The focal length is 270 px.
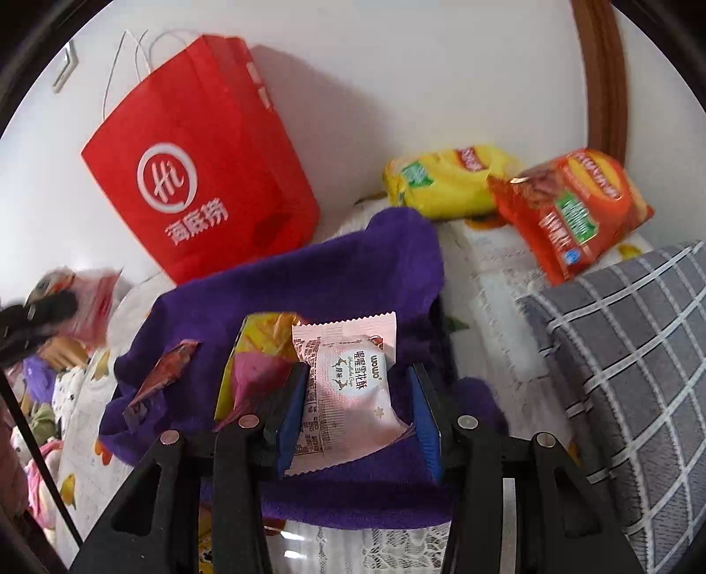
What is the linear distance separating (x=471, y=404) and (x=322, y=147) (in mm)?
337

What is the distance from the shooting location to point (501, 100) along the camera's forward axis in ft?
0.833

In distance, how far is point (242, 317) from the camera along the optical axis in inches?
9.87

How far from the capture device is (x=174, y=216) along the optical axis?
25.0cm

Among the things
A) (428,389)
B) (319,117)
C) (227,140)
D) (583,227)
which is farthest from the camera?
(319,117)

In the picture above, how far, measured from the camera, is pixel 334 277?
0.238 m

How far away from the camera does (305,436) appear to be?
0.098m

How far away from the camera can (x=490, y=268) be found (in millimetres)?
208

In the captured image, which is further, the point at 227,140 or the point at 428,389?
the point at 227,140

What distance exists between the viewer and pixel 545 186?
0.565ft

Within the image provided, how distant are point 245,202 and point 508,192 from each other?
0.253 m

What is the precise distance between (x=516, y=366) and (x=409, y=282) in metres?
0.089

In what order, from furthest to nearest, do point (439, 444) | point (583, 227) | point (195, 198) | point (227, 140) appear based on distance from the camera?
point (195, 198) > point (227, 140) > point (583, 227) > point (439, 444)

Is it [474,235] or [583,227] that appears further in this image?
[474,235]

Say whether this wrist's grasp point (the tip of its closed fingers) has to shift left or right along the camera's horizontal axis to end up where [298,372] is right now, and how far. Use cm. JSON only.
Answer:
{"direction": "left", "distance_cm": 2.6}

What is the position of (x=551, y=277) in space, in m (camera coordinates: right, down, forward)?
(0.145, -0.018, 0.167)

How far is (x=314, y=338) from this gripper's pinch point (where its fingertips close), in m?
0.029

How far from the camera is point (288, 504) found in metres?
0.099

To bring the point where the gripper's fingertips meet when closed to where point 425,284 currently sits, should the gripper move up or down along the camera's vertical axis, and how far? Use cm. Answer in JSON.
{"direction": "up", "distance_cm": 4.6}

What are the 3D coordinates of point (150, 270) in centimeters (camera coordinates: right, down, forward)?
(-43.7, -6.5, 44.5)

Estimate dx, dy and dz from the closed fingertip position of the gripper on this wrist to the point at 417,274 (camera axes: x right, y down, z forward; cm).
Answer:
(3.6, -5.3, 4.1)

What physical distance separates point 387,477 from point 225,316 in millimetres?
221

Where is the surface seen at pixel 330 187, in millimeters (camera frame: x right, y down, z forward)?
(-40, -158, 358)

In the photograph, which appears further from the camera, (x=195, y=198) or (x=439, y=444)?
(x=195, y=198)

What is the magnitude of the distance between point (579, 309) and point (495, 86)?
31.4 cm

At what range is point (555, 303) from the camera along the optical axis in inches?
5.29

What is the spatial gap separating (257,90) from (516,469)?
0.358 metres
